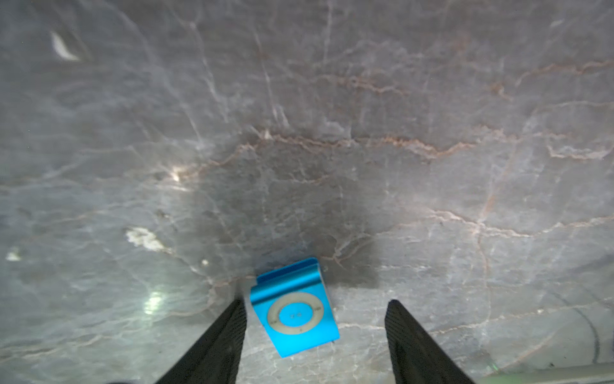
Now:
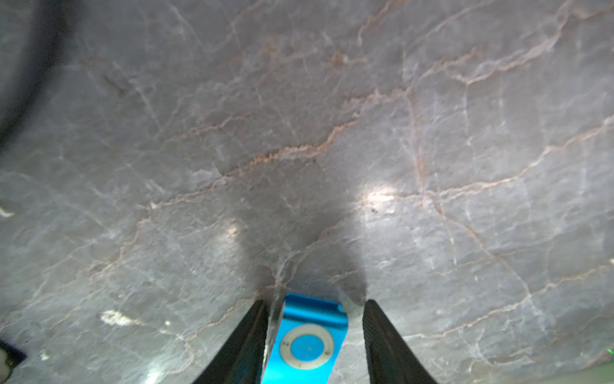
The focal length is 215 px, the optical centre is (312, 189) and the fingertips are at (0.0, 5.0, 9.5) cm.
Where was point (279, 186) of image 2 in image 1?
[391, 171]
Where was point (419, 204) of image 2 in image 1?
[471, 231]
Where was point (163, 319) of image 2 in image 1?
[203, 257]
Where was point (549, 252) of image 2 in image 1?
[514, 294]
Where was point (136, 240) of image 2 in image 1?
[226, 163]
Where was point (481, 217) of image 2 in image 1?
[497, 255]
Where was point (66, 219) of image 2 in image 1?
[152, 102]
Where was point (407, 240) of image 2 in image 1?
[446, 256]
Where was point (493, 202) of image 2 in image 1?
[510, 248]
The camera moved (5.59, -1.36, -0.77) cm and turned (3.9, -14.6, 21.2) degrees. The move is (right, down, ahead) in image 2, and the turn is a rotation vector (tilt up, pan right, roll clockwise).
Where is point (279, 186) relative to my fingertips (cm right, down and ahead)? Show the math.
Match in image 1: (391, 171)
Lens distortion: small
Corrected for the turn = (391, 171) rotated by (-3.9, 14.6, -21.2) degrees = (447, 142)
Shift in x = 447 - 279 = 168 px
Pixels from centre = 447 - 312 = 135 px
Depth = (focal length * move right - pixels from centre * move ahead) / shift = (215 * 5.59 - 135 * (-0.77)) / 168 = (1201.85 - (-103.95)) / 168 = 1305.8 / 168 = 7.8 cm
Right of the camera = (x - centre x) * depth / focal length = (279 - 312) * 7.8 / 215 = -1.2 cm
Down from the camera = (y - centre y) * depth / focal length = (186 - 189) * 7.8 / 215 = -0.1 cm
Offset = (right, down, depth) - fingertips = (-1.2, -0.1, 7.8) - (0.0, 5.0, 9.5) = (-1.2, -5.1, -1.7) cm
Would the fingertips close on that exact spot? no
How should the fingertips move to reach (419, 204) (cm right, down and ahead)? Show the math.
Match in image 1: (471, 231)
Lens distortion: small
Corrected for the turn = (471, 231) rotated by (-3.9, 14.6, -21.2) degrees = (589, 170)
Shift in x = 589 - 419 = 170 px
Pixels from centre = 589 - 312 = 277 px
Depth = (focal length * move right - pixels from centre * move ahead) / shift = (215 * 5.59 - 277 * (-0.77)) / 170 = (1201.85 - (-213.29)) / 170 = 1415.14 / 170 = 8.3 cm
Right of the camera = (x - centre x) * depth / focal length = (419 - 312) * 8.3 / 215 = 4.1 cm
Down from the camera = (y - centre y) * depth / focal length = (204 - 189) * 8.3 / 215 = 0.6 cm
Offset = (right, down, depth) - fingertips = (4.1, 0.6, 8.3) - (0.0, 5.0, 9.5) = (4.1, -4.4, -1.2) cm
Would the fingertips close on that exact spot? no
